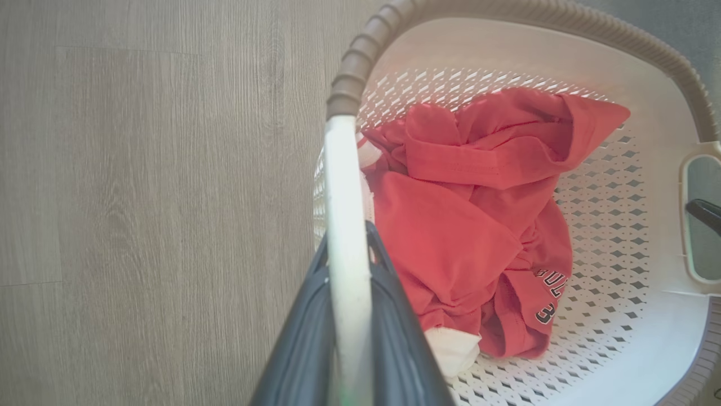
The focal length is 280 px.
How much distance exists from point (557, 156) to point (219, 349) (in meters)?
0.47

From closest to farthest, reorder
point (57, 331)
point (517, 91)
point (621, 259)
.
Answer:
point (517, 91)
point (621, 259)
point (57, 331)

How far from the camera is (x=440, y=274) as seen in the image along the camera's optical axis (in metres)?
0.19

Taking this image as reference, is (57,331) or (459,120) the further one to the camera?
(57,331)

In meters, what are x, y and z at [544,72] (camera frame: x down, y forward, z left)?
(-0.072, 0.159, -0.110)

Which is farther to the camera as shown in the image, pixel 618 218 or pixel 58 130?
pixel 58 130

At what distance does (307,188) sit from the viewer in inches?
17.16

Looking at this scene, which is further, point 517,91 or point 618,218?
point 618,218

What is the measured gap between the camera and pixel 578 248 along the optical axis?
263 mm

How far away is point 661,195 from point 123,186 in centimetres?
58.3

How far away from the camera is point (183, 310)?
1.244ft

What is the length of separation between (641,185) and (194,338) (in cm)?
54.2

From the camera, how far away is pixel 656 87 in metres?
0.16

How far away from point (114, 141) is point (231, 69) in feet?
0.62

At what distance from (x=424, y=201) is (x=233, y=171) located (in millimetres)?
316

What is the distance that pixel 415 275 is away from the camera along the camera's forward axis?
18.3cm

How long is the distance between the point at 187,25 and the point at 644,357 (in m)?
0.63

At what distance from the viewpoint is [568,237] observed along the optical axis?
25.9 centimetres

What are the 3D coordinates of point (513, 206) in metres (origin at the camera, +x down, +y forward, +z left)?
(0.010, 0.211, -0.120)

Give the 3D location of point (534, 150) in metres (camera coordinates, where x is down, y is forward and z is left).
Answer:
(-0.030, 0.190, -0.124)

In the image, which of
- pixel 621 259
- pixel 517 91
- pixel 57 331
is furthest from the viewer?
pixel 57 331

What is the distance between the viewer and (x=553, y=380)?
0.19 metres

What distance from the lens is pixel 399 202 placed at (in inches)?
7.32
